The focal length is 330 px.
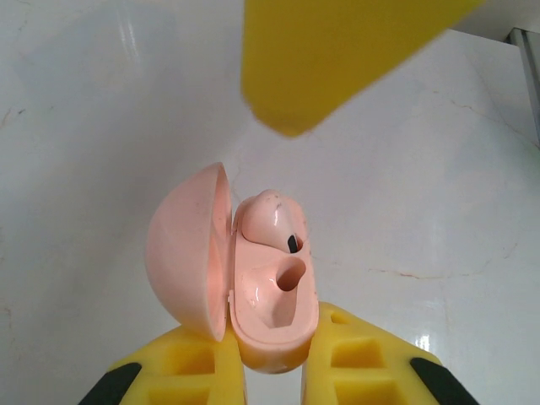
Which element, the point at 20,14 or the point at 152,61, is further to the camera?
the point at 20,14

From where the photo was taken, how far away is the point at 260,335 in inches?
2.72

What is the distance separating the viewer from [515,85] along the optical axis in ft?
1.343

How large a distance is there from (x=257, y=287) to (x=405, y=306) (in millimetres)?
180

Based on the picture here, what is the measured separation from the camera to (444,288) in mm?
233

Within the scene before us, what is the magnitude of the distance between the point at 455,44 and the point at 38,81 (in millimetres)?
518

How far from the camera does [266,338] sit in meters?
0.069

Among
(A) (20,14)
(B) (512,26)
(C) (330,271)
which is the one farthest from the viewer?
(B) (512,26)

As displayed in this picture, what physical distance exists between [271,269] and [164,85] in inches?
12.44

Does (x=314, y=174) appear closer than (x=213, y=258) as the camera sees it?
No

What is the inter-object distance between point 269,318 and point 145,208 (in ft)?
0.659

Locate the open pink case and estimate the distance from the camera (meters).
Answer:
(270, 295), 0.078 meters

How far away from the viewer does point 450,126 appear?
345 mm

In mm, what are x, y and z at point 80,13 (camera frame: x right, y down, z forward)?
(-242, -238, 417)

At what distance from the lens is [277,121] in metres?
0.062

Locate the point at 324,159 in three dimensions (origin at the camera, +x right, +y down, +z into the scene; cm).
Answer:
(4.8, -3.7, 29.9)

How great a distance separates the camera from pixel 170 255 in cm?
6.6

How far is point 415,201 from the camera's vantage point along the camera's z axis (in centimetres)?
28.0
